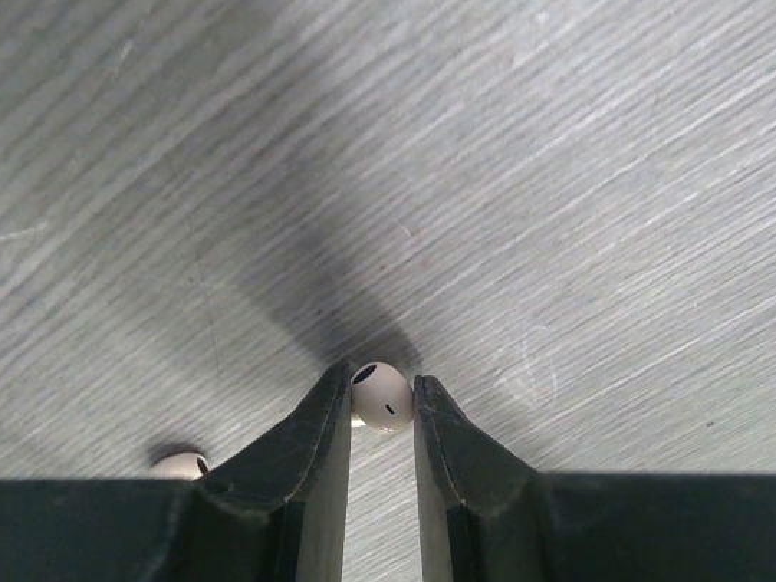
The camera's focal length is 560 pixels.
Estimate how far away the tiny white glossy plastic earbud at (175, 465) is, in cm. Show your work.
True span ≈ 1.4 cm
Edge pixels: (154, 465), (209, 465)
Apparent span = 209 − 154 = 55 px
Distance from the camera = focal length × true span / apparent span = 560 × 1.4 / 55 = 14.3 cm
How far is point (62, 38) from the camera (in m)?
0.091
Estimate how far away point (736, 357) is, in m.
0.175
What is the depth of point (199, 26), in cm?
9.4
